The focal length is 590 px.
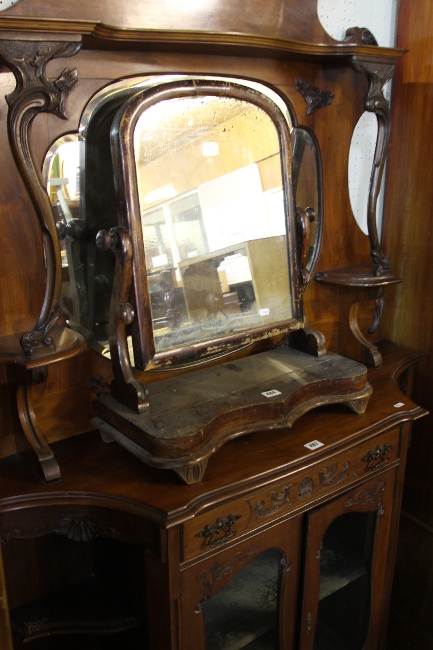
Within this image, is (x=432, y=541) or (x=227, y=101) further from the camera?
(x=432, y=541)

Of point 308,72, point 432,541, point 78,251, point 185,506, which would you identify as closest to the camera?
point 185,506

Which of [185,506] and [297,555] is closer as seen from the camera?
[185,506]

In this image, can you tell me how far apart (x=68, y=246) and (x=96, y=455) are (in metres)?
0.51

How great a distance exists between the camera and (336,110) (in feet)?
5.96

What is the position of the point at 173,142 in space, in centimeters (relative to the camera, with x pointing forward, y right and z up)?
(141, -10, 44)

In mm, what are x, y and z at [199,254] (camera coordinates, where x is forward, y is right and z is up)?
(1482, -43, 177)

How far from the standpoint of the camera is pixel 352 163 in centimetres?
199

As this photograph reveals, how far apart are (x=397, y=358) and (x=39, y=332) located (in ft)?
4.15

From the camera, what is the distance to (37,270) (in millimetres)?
1397

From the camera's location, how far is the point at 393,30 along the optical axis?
1998 millimetres

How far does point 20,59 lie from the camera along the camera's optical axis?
3.85 ft

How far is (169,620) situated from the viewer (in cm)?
131

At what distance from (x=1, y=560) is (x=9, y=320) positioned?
62cm

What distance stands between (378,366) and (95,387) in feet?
3.11

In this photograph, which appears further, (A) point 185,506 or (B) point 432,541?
(B) point 432,541

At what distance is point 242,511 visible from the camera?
53.2 inches

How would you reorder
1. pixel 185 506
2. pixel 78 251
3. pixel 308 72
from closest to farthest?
1. pixel 185 506
2. pixel 78 251
3. pixel 308 72

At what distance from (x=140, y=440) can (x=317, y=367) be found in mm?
556

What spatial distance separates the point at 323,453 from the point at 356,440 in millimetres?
123

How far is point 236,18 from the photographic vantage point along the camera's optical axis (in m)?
1.57

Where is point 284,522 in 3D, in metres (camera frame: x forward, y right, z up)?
(1.44, 0.16, -0.47)

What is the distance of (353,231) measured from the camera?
1988mm
